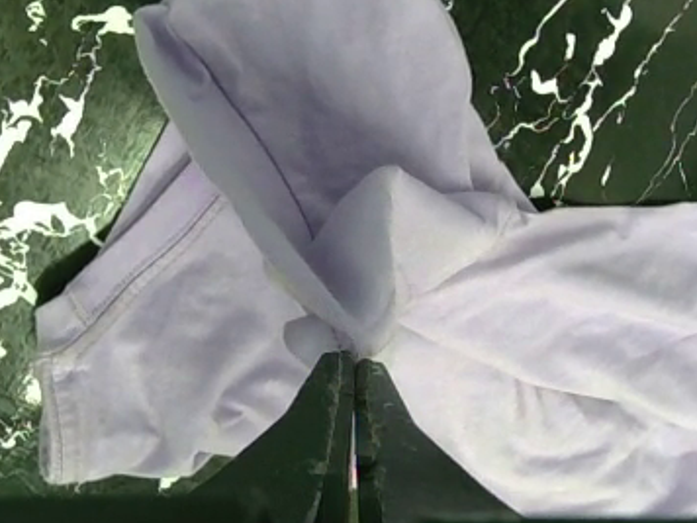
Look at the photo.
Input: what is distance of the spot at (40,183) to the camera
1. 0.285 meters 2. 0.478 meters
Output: 1.
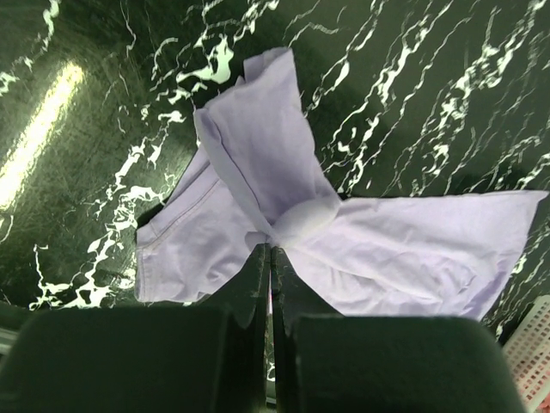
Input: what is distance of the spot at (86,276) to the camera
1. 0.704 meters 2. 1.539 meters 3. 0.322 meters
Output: 3.
